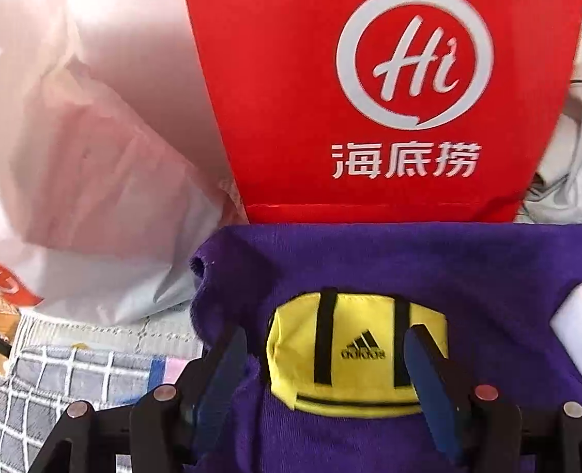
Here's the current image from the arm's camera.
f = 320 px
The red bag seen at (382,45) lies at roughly 13.2 centimeters from the camera.
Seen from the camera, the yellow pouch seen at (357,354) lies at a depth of 17.7 centimeters.
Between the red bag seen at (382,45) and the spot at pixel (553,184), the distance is 21.3 centimeters.
